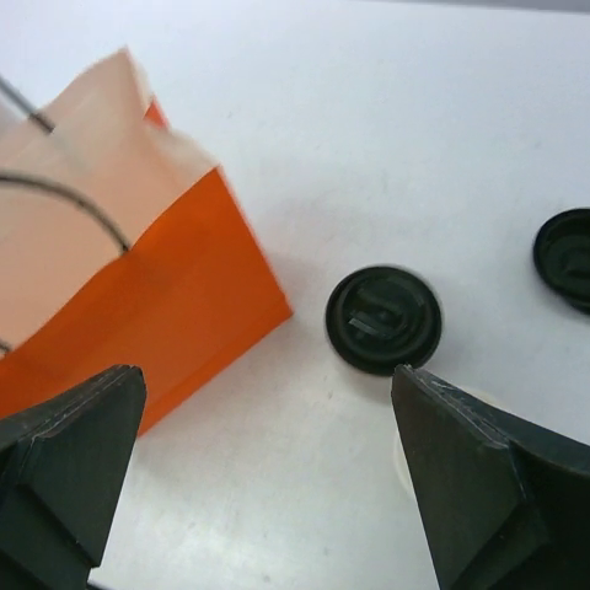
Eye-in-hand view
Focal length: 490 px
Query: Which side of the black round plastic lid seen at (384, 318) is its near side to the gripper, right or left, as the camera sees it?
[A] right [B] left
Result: [B] left
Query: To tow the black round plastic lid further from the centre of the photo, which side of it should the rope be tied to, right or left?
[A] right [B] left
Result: [A] right
